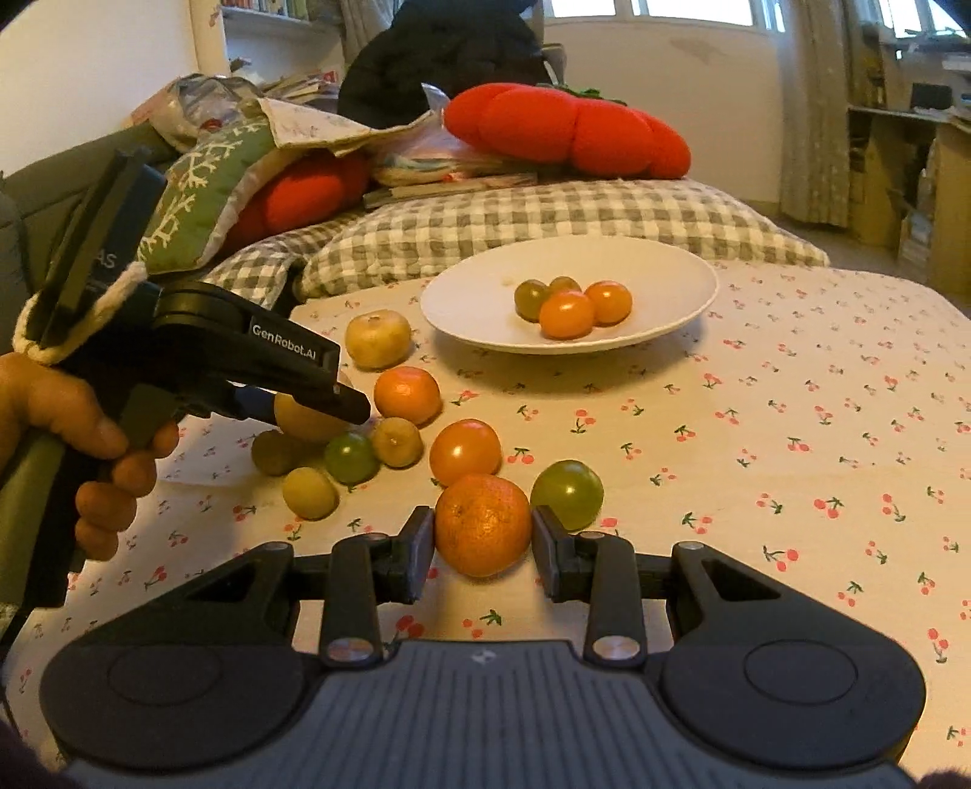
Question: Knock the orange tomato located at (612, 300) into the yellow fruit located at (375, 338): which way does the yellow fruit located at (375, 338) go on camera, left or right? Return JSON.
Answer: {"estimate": "left"}

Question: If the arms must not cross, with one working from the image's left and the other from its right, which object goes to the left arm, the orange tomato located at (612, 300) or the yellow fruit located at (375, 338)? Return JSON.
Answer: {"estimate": "the yellow fruit"}

